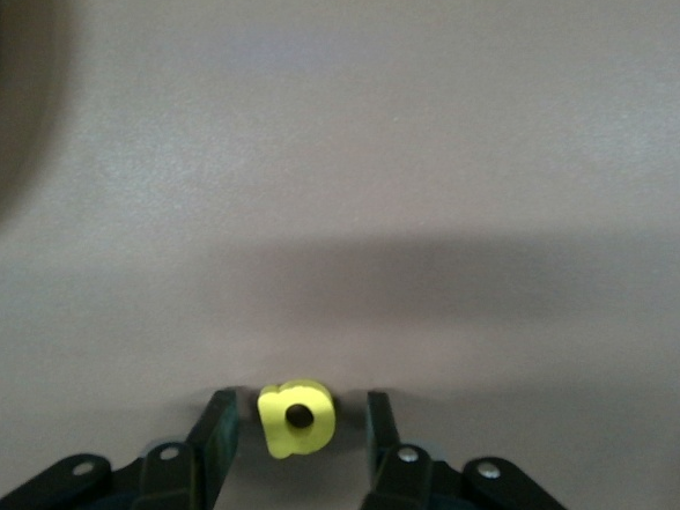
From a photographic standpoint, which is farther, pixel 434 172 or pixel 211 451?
pixel 434 172

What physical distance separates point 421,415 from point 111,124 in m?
0.149

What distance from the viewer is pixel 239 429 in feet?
0.527

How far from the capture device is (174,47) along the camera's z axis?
0.151 metres

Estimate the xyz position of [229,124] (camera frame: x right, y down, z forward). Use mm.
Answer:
(-38, -45, 153)

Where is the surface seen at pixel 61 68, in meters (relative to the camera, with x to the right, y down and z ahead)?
(-0.096, -0.064, 0.151)

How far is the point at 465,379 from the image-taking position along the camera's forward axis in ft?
0.523

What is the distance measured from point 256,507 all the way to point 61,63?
17.2cm

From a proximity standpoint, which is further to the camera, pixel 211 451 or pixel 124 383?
pixel 124 383

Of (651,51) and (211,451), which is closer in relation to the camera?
(211,451)

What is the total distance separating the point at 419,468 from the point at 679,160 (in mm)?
136

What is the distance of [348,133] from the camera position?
6.02 inches

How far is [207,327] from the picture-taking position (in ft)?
0.518

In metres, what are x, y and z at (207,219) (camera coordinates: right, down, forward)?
(-0.046, -0.012, 0.155)

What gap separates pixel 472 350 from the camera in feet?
0.521

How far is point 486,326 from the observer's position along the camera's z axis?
0.158 m

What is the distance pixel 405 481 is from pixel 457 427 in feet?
0.204

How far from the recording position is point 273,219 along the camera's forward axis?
0.155 metres

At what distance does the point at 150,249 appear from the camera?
0.156m

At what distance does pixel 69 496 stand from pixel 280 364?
0.074m

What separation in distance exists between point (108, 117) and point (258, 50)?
0.057 meters
